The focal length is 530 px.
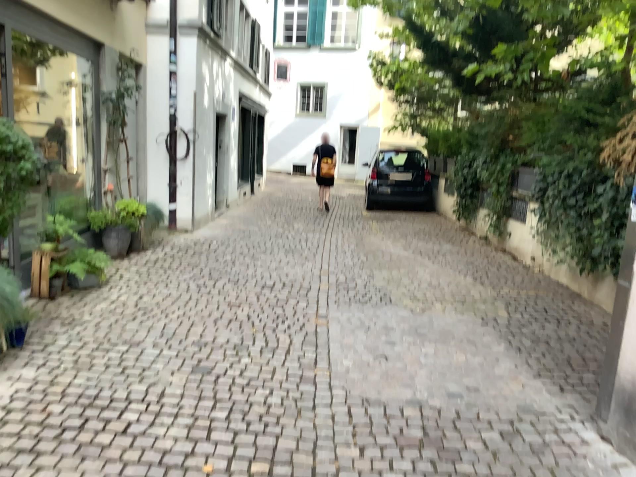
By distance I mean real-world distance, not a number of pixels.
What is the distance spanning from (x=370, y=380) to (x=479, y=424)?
73 cm

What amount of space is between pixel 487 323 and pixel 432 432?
6.76 feet

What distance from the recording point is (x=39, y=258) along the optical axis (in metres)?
4.33

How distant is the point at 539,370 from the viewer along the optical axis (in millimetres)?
3580

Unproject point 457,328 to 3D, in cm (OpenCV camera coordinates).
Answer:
(120, 74, 439)

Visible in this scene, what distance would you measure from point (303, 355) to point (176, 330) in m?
0.99

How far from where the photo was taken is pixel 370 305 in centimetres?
490

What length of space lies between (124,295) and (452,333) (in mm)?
2829

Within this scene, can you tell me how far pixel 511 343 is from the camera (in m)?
4.10

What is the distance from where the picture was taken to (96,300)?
445 centimetres

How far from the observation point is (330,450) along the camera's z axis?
2523 mm

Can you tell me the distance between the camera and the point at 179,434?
255 cm

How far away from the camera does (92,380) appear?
302cm

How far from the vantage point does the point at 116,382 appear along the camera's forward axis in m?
3.02

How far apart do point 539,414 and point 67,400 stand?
2570mm

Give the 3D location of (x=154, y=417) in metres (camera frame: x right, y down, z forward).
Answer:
(-0.81, 0.91, 2.68)

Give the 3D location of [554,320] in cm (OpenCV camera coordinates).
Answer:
(218, 74, 476)
